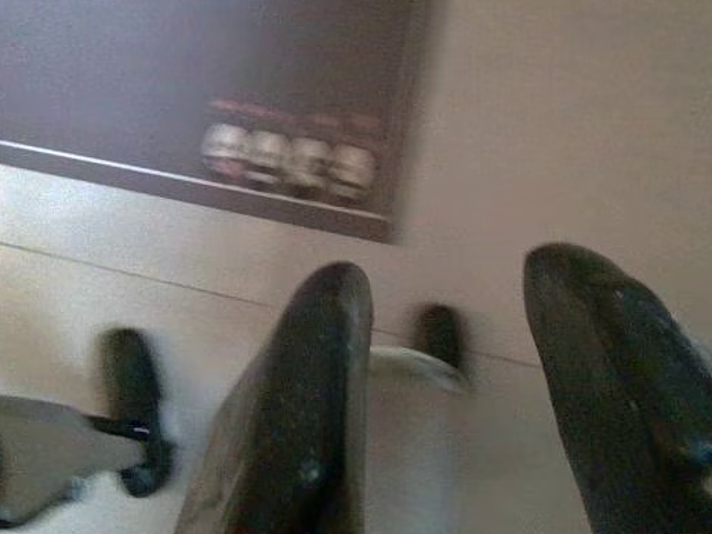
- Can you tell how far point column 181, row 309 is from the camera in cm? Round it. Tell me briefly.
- Roughly 67 cm.
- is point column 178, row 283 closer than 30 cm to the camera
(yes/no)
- No.
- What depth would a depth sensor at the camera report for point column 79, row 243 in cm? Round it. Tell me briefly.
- Close to 68 cm.
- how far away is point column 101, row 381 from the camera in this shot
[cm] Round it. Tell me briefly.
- It's about 68 cm away.
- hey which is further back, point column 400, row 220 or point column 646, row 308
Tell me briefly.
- Point column 400, row 220 is farther.
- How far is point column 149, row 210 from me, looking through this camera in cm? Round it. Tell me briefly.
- 67 cm.
